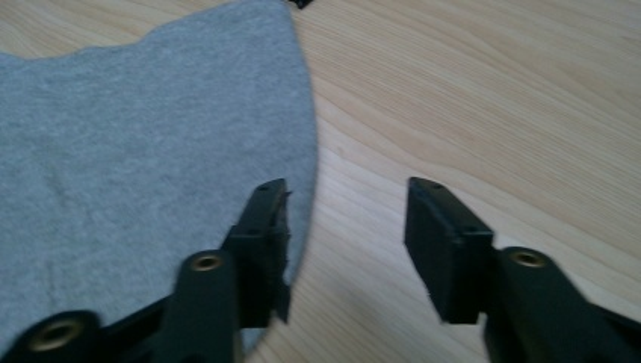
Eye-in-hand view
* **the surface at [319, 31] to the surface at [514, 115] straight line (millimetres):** 134
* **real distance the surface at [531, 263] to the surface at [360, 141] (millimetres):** 120
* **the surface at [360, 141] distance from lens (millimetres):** 177
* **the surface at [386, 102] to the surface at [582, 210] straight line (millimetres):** 112
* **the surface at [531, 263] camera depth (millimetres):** 65
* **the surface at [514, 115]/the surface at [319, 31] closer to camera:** surface at [514, 115]
